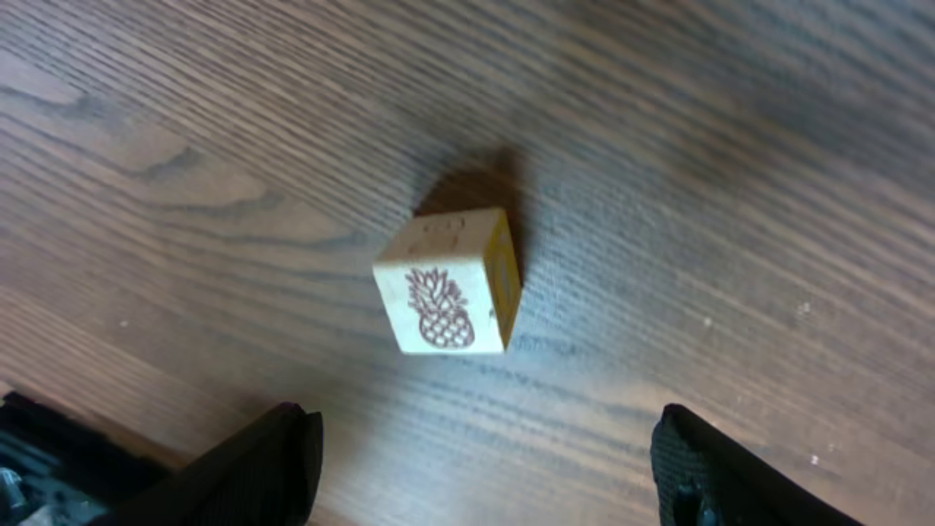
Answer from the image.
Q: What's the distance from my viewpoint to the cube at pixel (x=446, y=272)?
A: 11.6 centimetres, roughly.
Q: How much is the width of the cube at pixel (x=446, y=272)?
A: roughly 4.0 centimetres
